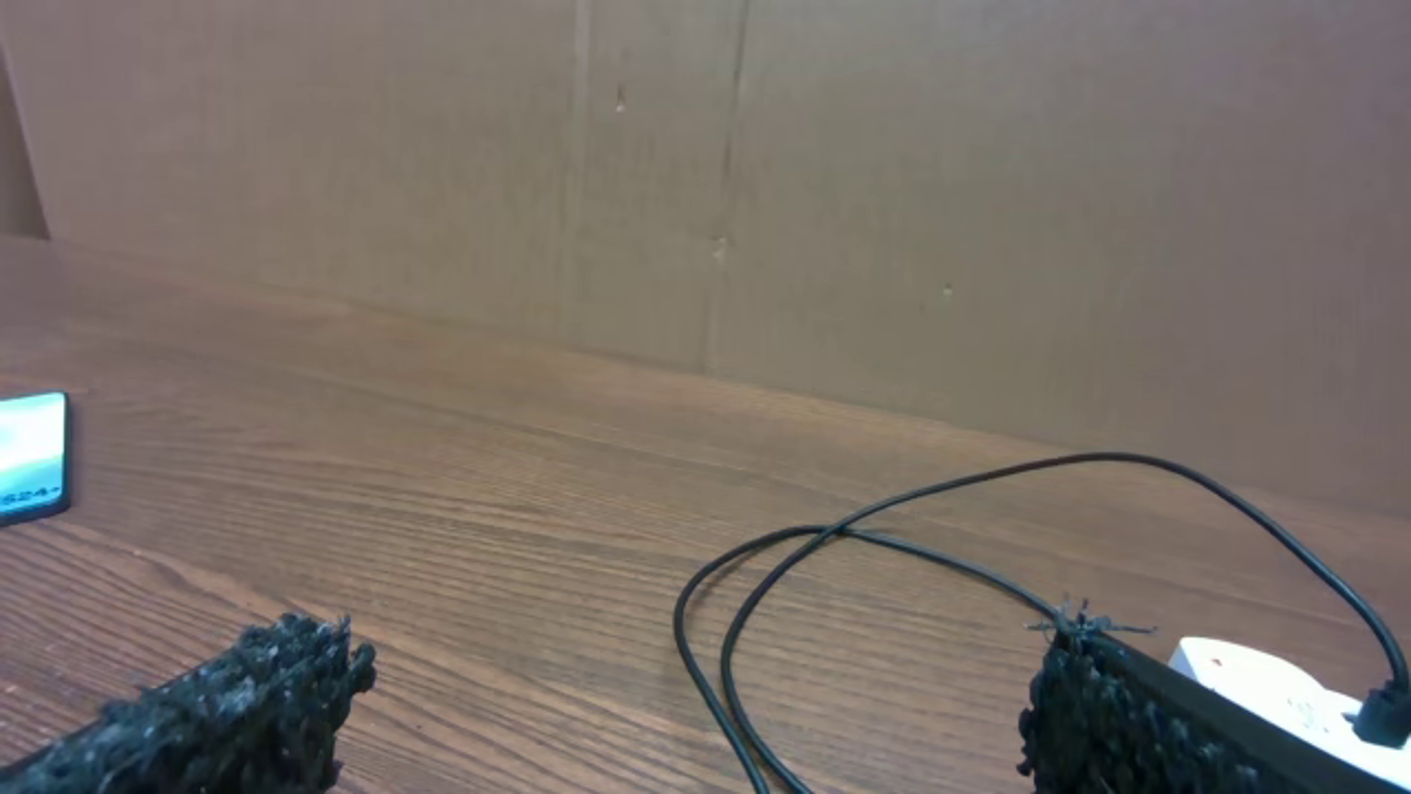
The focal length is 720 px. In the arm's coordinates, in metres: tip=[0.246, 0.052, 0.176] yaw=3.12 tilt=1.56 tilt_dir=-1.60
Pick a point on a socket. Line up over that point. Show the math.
Socket: at (1266, 676)
Spot straight below the gripper: below the image
Error right in the image ≈ 0.286 m
Error up in the image ≈ 0.178 m
Image right, in the arm's axes = (cos(yaw), sin(yaw)) = (cos(3.12), sin(3.12)) = (-1.000, 0.022)
Image up, in the arm's axes = (-sin(yaw), cos(yaw)) = (-0.022, -1.000)
Move = error right × image right + error up × image up = 0.286 × (-1.000, 0.022) + 0.178 × (-0.022, -1.000) = (-0.290, -0.172) m
Goal = tip + move = (0.246, 0.052) + (-0.290, -0.172) = (-0.044, -0.120) m
Length of the move = √((-0.290)² + (-0.172)²) = 0.337 m
Lined up already (within 0.02 m)? 0.337 ≥ 0.02, so no
